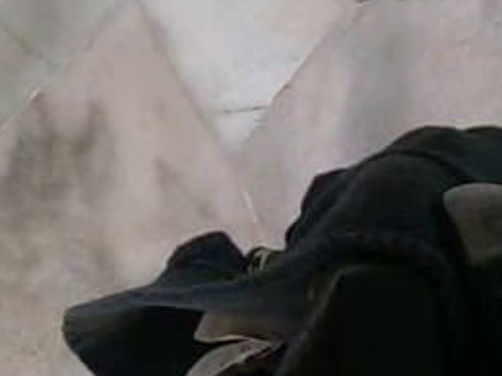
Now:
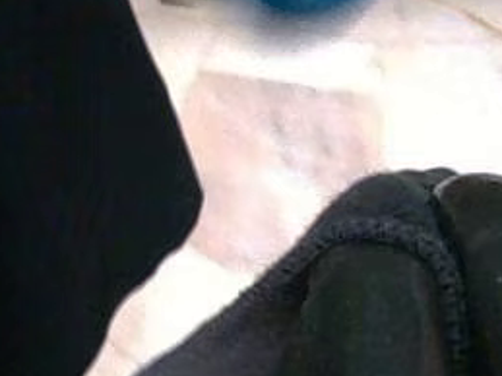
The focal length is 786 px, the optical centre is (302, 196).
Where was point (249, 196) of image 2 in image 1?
out of view
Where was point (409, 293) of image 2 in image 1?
on the gripper
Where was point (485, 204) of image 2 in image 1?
on the gripper
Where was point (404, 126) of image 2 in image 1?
out of view
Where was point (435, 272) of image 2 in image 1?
on the gripper
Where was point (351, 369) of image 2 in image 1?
on the gripper
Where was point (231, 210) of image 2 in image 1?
out of view
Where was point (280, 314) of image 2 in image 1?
on the gripper
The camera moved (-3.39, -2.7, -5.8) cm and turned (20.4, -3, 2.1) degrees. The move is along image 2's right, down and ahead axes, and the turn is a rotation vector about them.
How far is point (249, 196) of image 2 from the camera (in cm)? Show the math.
In image 1: out of view, so can't triangulate
Depth ≈ 86.7 cm
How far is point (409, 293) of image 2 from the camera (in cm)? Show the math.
In image 1: it moves with the camera, so can't triangulate
Depth ≈ 6.7 cm
